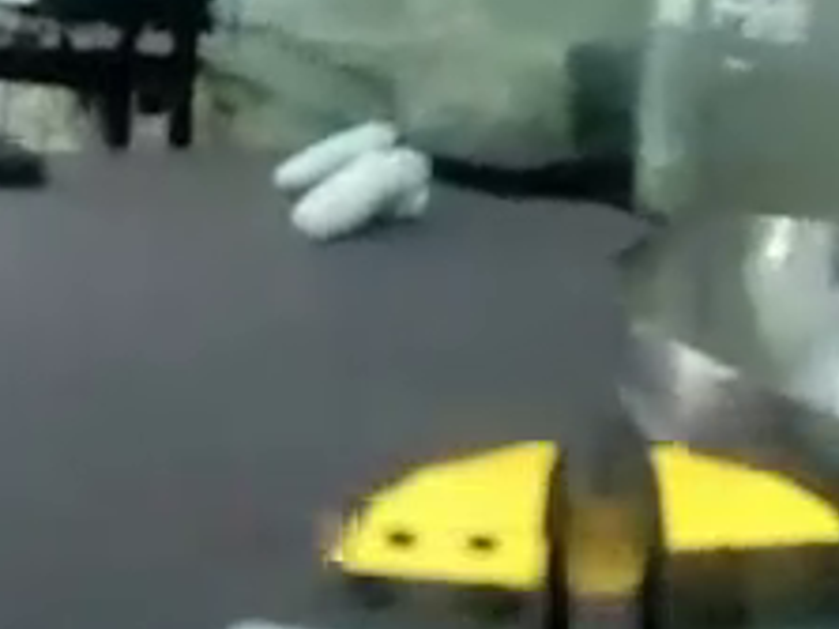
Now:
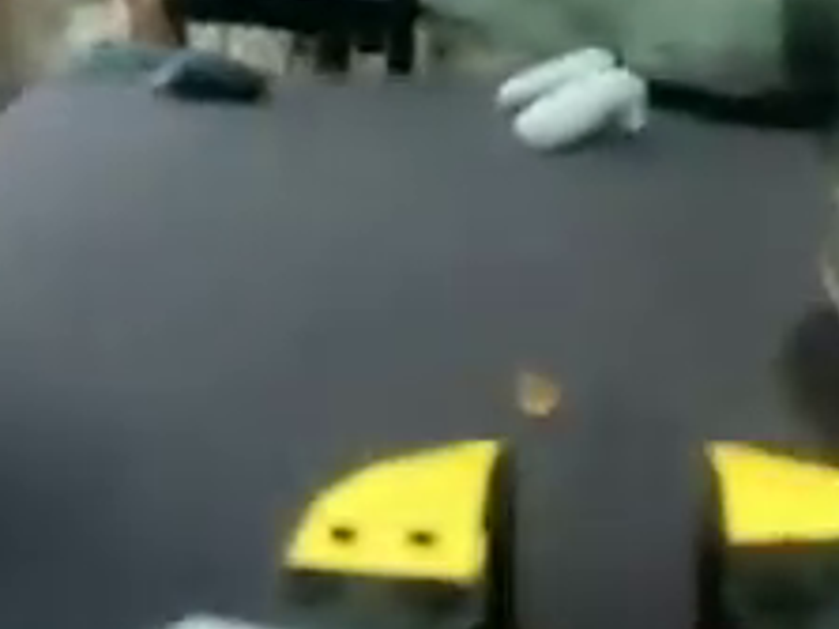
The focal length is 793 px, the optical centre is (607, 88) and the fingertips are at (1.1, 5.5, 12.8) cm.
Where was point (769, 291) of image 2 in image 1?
[568, 388]
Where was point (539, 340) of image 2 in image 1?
[345, 436]
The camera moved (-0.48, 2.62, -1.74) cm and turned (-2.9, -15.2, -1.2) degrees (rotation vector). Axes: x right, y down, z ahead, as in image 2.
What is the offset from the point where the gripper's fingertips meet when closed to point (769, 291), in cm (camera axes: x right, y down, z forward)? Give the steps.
Match in image 1: (568, 388)
Lens distortion: too large to triangulate
Depth by eye ≈ 36.0 cm
Right of the camera ≈ 7.6 cm
Down from the camera ≈ 9.6 cm
From the fingertips = (right, down, depth) − fingertips = (7.6, 9.6, 36.0) − (1.1, 5.5, 12.8) = (6.5, 4.1, 23.2) cm
If I closed now, would that point be between the fingertips? no
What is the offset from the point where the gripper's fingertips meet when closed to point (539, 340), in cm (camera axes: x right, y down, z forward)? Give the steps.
Match in image 1: (345, 436)
Lens distortion: too large to triangulate
Depth by eye ≈ 29.5 cm
Right of the camera ≈ -2.6 cm
Down from the camera ≈ 9.7 cm
From the fingertips = (right, down, depth) − fingertips = (-2.6, 9.7, 29.5) − (1.1, 5.5, 12.8) = (-3.7, 4.2, 16.7) cm
If I closed now, would that point be between the fingertips? no
